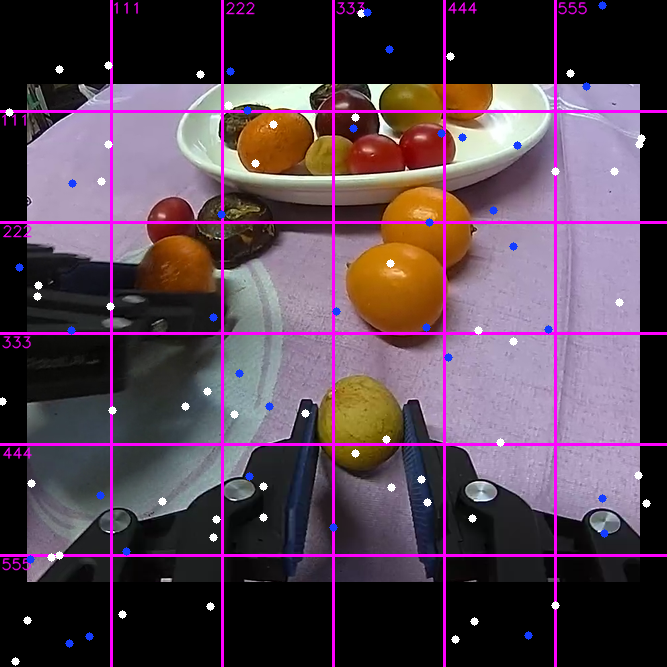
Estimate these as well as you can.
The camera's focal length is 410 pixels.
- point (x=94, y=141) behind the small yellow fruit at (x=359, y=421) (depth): 26.0 cm.
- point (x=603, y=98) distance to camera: 25.4 cm.
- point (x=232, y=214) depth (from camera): 19.9 cm.
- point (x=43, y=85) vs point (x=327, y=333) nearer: Point (x=327, y=333).
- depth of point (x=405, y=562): 11.1 cm.
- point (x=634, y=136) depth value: 21.5 cm.
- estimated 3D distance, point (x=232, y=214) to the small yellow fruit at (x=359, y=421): 13.5 cm.
